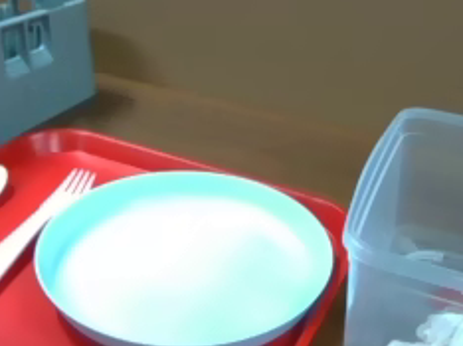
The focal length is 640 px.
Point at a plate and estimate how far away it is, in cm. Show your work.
Position in the image: (185, 258)
Edges: (36, 266), (331, 266)
Span in pixels = 331 − 36 = 295 px
Real span ≈ 17.7 cm
Depth = focal length × real span / span in pixels = 640 × 17.7 / 295 = 38.4 cm
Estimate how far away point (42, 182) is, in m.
0.492
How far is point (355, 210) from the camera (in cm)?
30.6
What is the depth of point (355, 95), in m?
0.623
